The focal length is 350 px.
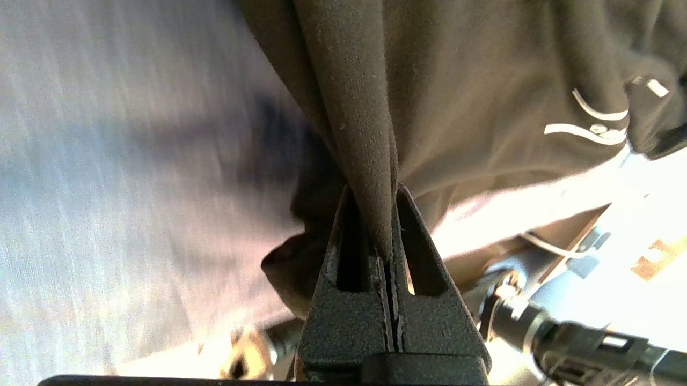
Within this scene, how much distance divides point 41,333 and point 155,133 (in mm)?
77

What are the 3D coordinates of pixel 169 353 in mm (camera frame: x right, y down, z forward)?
(-79, 72, 158)

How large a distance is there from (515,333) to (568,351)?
0.252 feet

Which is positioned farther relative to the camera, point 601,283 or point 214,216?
point 601,283

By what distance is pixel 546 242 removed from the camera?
1.283 meters

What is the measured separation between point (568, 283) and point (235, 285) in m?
1.472

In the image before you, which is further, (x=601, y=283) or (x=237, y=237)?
(x=601, y=283)

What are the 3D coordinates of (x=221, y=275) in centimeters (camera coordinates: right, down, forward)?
(-4.9, 3.2, 14.1)

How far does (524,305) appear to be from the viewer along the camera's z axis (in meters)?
0.588

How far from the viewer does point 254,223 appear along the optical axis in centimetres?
13.6

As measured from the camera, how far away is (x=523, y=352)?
0.554 m

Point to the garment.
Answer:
(364, 108)

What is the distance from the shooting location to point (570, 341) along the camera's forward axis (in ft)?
1.721

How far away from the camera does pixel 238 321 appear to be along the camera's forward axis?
0.168 metres

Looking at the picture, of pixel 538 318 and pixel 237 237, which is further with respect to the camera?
pixel 538 318

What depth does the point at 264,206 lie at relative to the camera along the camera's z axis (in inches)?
5.34

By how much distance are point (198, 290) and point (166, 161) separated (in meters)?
0.061

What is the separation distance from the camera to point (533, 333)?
0.557 meters
